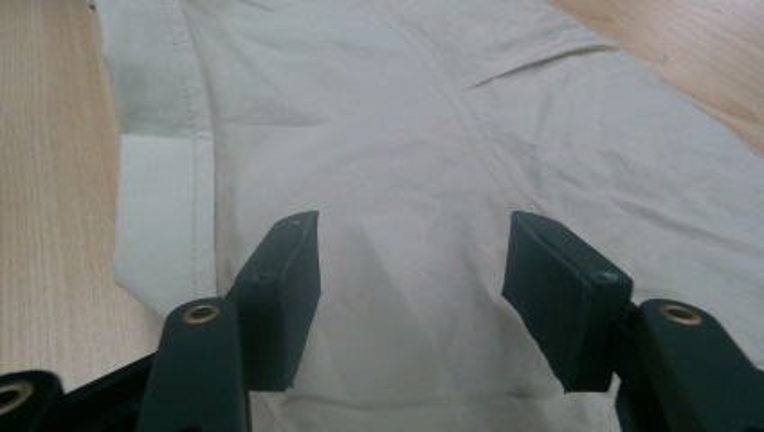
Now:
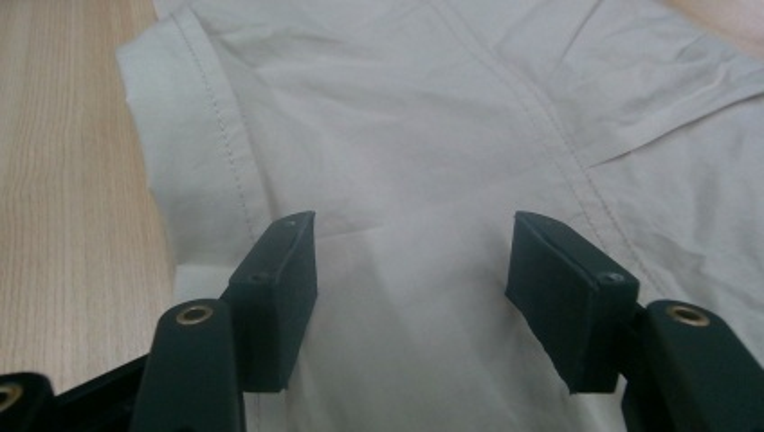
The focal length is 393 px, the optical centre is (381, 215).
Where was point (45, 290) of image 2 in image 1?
[24, 228]
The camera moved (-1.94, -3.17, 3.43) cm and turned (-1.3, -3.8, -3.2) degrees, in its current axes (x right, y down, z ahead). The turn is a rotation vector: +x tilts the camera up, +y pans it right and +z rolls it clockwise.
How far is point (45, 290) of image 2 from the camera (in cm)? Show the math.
Match in image 1: (24, 228)
Lens distortion: small
Corrected for the turn = (24, 228) rotated by (1.3, 3.8, 3.2) degrees = (69, 200)
Parallax in y = 200 - 290 = -90 px
Pixels from centre = 200 - 215 = -15 px
Depth = (focal length * move down - pixels from centre * move ahead) / parallax = (393 * (-3.17) - (-15) * 3.43) / (-90) = (-1245.81 - (-51.45)) / (-90) = -1194.36 / (-90) = 13.3 cm
